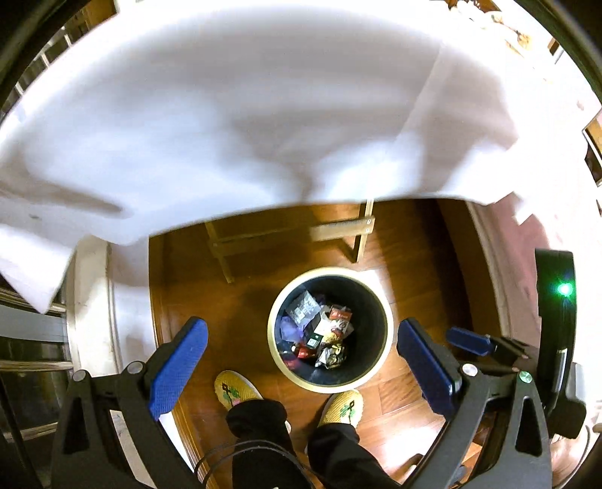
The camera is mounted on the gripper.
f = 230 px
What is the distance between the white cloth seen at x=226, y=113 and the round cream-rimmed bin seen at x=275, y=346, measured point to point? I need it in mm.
382

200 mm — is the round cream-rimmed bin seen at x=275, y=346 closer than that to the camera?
No

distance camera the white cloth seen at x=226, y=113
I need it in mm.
76

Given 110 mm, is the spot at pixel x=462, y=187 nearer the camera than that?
No

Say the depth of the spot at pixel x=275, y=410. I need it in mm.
500

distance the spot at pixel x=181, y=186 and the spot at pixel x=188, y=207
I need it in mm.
24

